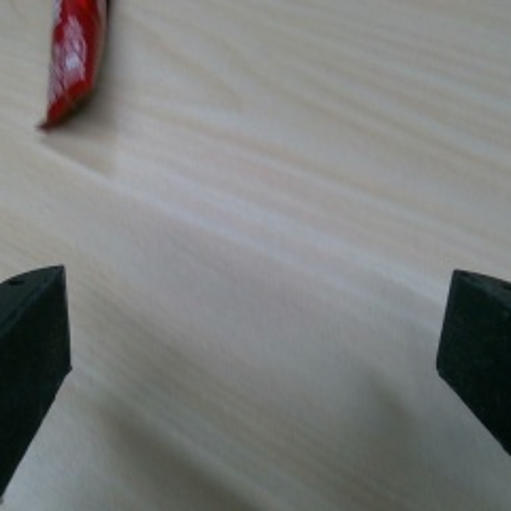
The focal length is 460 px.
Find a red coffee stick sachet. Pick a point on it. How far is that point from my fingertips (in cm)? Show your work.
Where the fingertips would meet: at (244, 282), depth: about 11.2 cm
Red coffee stick sachet: at (75, 30), depth: about 14.8 cm
Ahead = object depth - fingertip depth = 14.8 - 11.2 = 3.6 cm
Right of the fingertips: about -5.1 cm
Down from the fingertips: about -7.9 cm
Straight-line distance = sqrt(ahead^2 + right^2 + down^2) = sqrt(3.6^2 + (-5.1)^2 + (-7.9)^2) = 10.1 cm
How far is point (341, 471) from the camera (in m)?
0.106
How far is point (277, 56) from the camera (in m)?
0.170
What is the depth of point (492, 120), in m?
0.153
